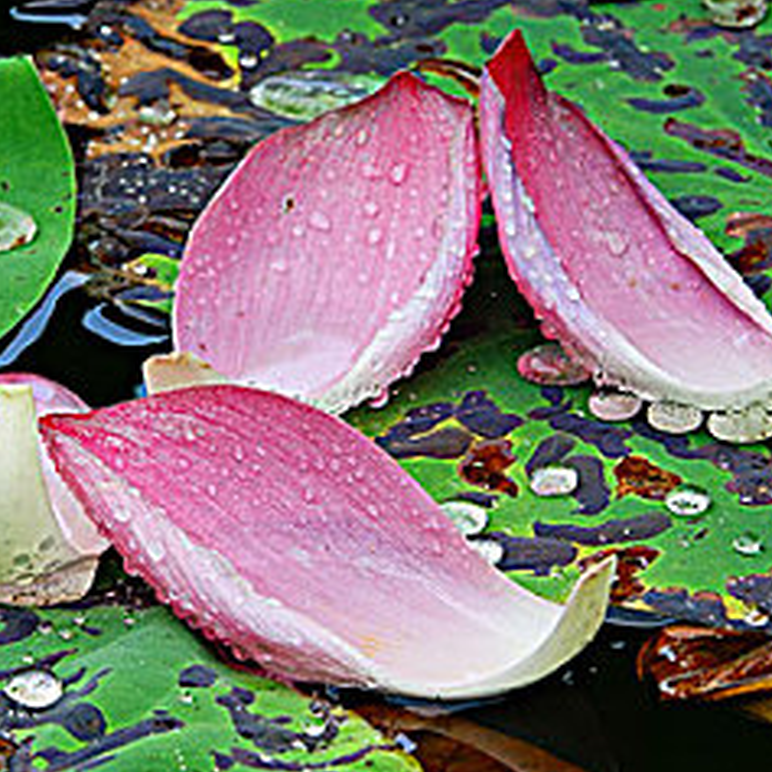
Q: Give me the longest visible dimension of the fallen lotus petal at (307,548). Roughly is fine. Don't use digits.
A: Ninety-five millimetres.
